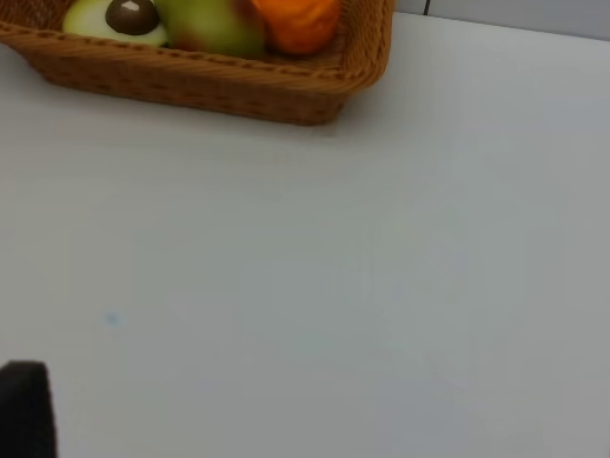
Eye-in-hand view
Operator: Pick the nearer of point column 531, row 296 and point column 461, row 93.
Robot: Point column 531, row 296
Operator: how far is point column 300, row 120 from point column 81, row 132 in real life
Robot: Around 16.3 centimetres
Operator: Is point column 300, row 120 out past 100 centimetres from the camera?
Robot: Nope
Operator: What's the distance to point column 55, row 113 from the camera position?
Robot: Around 54.0 centimetres
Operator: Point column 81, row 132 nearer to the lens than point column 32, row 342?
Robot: Nope
